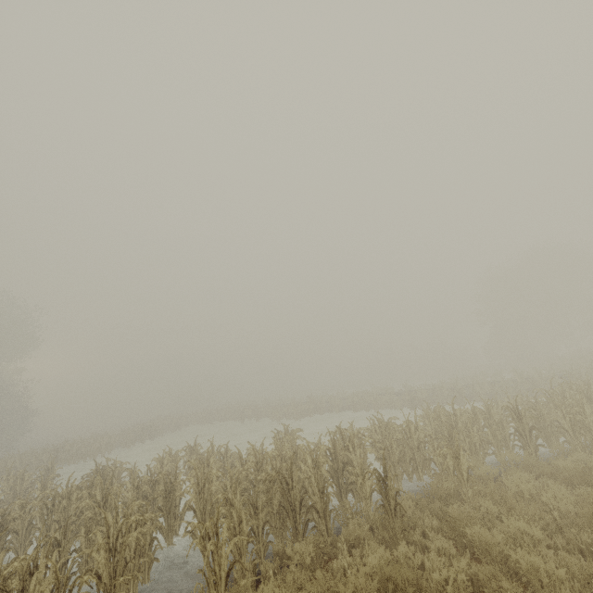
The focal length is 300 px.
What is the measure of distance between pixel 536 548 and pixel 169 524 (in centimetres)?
812

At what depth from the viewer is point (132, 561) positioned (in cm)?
519

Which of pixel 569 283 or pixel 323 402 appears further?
pixel 569 283

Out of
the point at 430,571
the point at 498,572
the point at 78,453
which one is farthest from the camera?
the point at 78,453

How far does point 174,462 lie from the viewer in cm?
1241

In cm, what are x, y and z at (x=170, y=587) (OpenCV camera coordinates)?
(-255, 588, 598)

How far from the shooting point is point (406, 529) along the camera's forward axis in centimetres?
585

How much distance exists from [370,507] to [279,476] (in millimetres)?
2213

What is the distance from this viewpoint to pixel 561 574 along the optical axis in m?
3.89

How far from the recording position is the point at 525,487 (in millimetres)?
6371

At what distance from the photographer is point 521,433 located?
29.7 feet

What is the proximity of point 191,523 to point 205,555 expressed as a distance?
19.4 inches

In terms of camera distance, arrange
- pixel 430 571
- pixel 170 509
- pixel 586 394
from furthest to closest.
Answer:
pixel 586 394 → pixel 170 509 → pixel 430 571

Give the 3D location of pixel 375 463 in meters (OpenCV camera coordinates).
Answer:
(3.19, 6.73, 11.94)

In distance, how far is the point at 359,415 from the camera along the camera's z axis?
2722 centimetres

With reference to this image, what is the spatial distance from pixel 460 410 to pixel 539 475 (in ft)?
9.84

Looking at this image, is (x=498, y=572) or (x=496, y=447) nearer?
(x=498, y=572)

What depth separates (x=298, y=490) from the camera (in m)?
6.65

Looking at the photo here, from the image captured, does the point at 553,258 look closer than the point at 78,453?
No

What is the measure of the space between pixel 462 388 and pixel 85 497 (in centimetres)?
2171

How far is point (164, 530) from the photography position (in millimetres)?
7648
